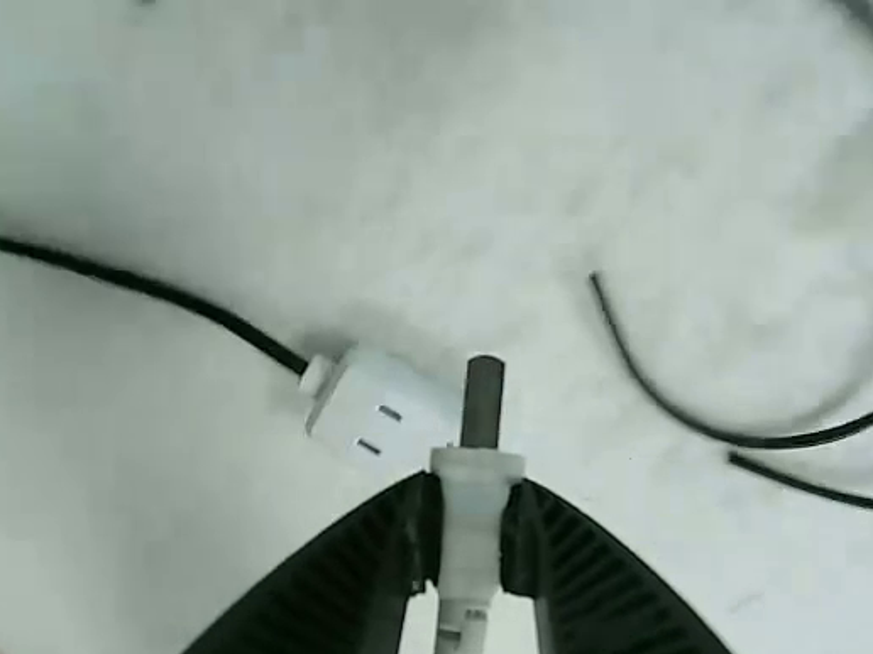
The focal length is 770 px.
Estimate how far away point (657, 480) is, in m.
0.256
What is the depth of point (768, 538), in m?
0.266
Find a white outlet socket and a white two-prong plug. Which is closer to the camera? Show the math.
White outlet socket: at (359, 414), depth: about 23.0 cm
White two-prong plug: at (469, 516), depth: about 13.5 cm
Compare the depths: 13.5 < 23.0
Closer to the camera: white two-prong plug
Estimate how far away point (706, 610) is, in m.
0.274
